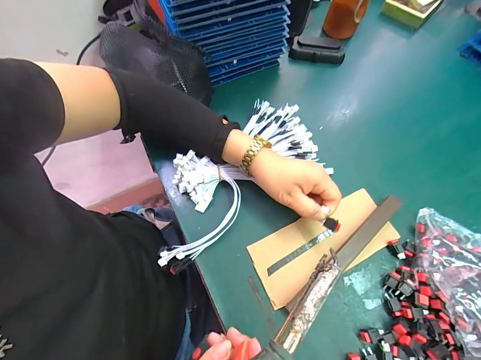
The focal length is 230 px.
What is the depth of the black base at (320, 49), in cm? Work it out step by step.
Opposite edges: (290, 47), (344, 52)
Real span ≈ 10.8 cm
Span in the image = √((344 − 290)² + (52 − 47)²) = 54 px
Distance = focal length × real span / span in the image = 230 × 10.8 / 54 = 46.0 cm
